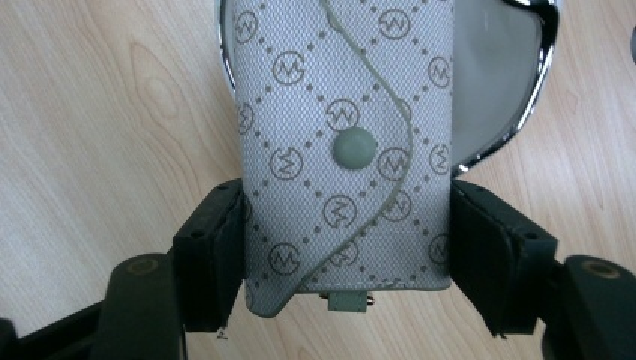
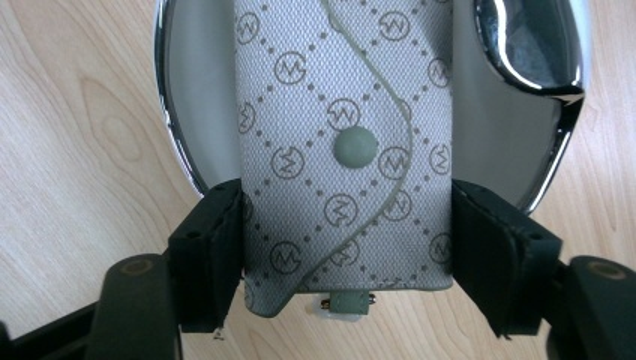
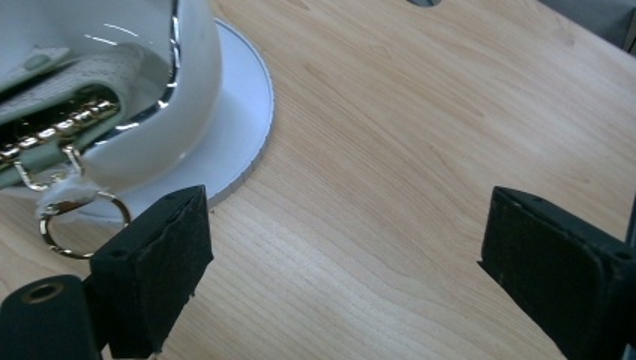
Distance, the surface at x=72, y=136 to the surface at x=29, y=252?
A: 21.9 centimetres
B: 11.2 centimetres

B

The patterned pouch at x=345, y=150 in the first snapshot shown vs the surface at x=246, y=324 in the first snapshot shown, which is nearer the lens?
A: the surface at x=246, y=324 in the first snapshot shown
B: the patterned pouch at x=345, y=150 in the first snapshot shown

B

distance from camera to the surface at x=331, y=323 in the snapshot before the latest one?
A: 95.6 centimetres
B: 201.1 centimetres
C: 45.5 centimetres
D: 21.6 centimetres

D

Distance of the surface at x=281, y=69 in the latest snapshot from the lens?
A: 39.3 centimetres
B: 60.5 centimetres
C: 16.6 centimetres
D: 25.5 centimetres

D

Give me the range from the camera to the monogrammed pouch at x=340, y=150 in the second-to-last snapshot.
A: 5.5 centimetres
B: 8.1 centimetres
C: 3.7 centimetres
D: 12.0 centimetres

B

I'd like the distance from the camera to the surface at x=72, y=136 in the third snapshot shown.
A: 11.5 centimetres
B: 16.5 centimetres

A

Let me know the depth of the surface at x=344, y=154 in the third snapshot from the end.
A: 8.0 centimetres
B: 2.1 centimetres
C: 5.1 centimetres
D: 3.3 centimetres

A

